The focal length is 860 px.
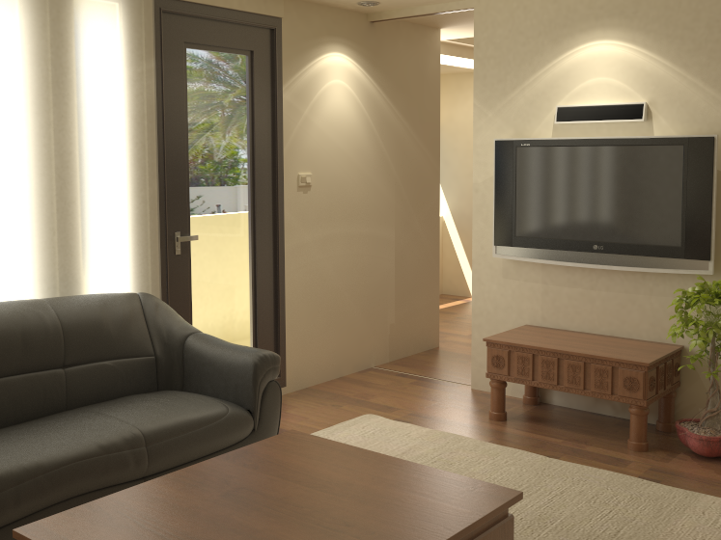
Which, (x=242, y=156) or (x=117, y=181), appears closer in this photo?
(x=117, y=181)

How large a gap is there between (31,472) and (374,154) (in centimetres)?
372

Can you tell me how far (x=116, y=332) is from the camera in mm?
4166

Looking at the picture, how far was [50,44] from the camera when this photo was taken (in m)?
4.20

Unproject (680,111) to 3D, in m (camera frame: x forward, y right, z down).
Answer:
(4.76, 1.80, -0.89)

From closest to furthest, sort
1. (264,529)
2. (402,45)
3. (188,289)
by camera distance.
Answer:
(264,529)
(188,289)
(402,45)

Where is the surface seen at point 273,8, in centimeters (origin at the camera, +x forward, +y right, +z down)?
(534, -55, -165)

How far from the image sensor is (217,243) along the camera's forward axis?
17.2 feet

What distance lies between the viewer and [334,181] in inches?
235

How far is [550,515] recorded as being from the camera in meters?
3.80

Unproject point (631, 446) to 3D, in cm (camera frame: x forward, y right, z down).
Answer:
(462, 146, 95)

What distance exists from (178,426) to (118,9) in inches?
88.3

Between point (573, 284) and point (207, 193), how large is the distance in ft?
7.58

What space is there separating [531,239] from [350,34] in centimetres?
197

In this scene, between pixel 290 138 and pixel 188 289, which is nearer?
pixel 188 289

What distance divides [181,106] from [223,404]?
186cm

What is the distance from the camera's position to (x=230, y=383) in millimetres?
4145

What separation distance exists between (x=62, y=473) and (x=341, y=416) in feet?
7.32

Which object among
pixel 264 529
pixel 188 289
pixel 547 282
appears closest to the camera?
pixel 264 529

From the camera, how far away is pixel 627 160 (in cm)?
487

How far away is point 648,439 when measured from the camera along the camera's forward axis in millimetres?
4804

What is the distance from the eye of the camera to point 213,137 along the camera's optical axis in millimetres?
5156

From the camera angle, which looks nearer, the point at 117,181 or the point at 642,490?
the point at 642,490
